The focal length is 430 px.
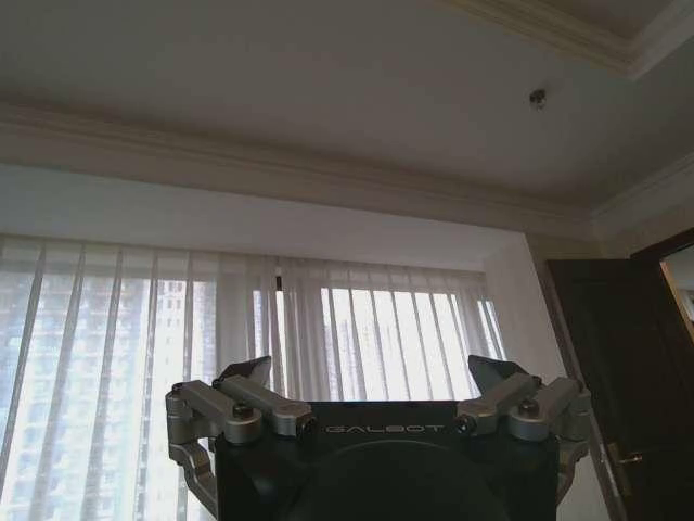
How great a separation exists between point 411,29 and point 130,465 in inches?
90.34

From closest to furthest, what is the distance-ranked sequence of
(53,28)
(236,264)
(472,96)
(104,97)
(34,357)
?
(53,28), (104,97), (472,96), (34,357), (236,264)

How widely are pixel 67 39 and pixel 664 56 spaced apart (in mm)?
2203

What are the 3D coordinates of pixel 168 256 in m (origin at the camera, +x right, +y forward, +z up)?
(-1.082, 2.552, 0.048)

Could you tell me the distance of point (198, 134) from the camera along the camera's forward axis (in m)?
1.906

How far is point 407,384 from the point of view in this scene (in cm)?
290.4

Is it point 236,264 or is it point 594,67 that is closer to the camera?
point 594,67

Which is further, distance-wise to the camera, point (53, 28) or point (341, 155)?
point (341, 155)

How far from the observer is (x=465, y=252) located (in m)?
2.889

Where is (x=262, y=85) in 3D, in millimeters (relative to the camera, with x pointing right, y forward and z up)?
(-341, 1680, 707)

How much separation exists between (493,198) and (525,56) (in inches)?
41.55

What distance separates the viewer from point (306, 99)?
1.778m

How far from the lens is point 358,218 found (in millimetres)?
2279

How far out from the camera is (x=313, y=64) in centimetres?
160.9

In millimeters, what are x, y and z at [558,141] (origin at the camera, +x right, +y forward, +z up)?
(1089, 2212, 639)

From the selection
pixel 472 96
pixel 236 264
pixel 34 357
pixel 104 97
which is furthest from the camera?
pixel 236 264

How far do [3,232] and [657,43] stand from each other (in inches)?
121.67

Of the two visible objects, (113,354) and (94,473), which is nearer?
(94,473)

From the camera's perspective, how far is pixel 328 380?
2.697m

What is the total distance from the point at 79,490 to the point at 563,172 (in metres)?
3.014

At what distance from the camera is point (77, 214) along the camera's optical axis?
200.8cm

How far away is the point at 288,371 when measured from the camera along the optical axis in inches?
102.81

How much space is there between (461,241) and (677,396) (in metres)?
1.417
